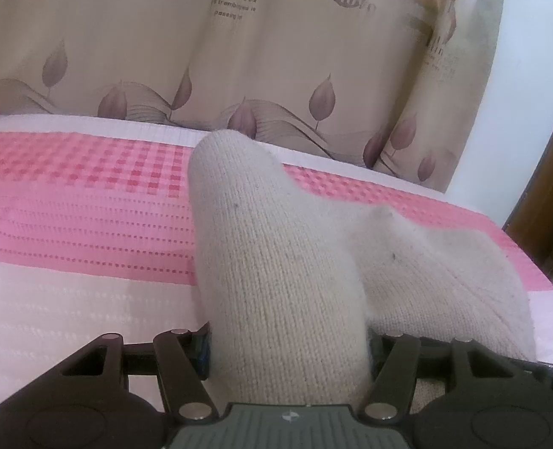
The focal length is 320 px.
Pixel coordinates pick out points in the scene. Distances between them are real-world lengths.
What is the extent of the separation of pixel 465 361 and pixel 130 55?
1.831 feet

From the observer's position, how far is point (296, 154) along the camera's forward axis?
0.567 m

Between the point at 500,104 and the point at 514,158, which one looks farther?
the point at 514,158

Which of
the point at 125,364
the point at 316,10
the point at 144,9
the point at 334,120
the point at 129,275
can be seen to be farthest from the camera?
the point at 334,120

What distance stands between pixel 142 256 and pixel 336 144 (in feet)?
1.570

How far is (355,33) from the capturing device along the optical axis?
483 mm

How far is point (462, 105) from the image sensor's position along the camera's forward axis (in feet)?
1.933

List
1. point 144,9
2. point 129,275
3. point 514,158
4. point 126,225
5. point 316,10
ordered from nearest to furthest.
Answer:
point 129,275 → point 126,225 → point 144,9 → point 316,10 → point 514,158

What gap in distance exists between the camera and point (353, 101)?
1.860 ft

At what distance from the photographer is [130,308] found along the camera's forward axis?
185 mm

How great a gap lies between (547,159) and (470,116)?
1.615 feet

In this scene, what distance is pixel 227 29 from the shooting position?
1.385 feet

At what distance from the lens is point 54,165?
0.302 meters

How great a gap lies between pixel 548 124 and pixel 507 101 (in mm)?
267

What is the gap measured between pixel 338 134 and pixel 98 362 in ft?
1.954

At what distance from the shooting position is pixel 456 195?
2.484ft

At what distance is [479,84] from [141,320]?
76.5 centimetres

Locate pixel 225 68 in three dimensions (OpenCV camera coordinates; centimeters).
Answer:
(-8.5, -25.6, 47.1)

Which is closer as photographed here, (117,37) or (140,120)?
(117,37)

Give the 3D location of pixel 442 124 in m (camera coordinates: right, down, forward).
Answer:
(0.367, -0.227, 0.612)

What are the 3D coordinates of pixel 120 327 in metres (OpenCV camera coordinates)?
(-0.096, 0.062, 0.169)

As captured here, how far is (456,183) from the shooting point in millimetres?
736

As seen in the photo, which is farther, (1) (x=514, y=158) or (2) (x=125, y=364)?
(1) (x=514, y=158)
